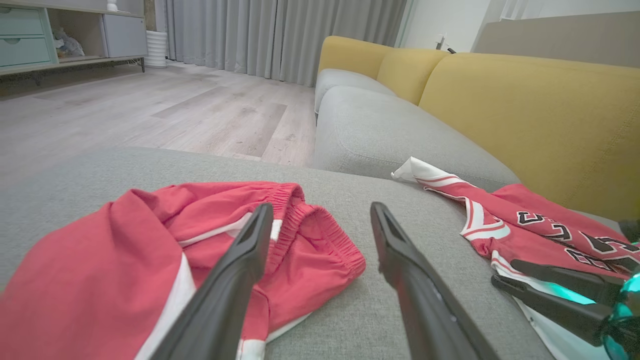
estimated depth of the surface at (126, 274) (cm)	13
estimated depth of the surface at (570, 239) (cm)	29
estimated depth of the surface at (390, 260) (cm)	8
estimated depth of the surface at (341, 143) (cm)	66
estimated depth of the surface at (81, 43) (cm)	176
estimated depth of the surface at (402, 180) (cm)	43
